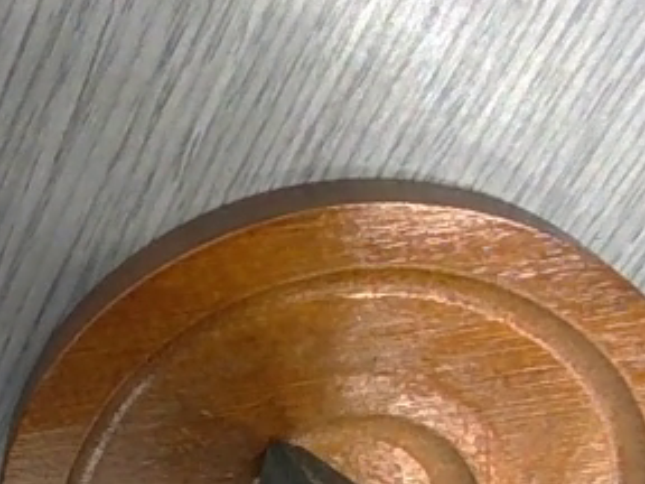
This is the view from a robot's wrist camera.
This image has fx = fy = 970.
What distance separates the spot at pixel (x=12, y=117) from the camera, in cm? 13.0
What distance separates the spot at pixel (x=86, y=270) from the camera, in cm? 13.9
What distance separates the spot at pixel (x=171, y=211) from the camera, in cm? 13.8
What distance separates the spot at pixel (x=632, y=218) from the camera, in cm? 15.2
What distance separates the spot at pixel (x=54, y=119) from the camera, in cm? 13.1
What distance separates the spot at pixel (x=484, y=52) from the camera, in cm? 14.0
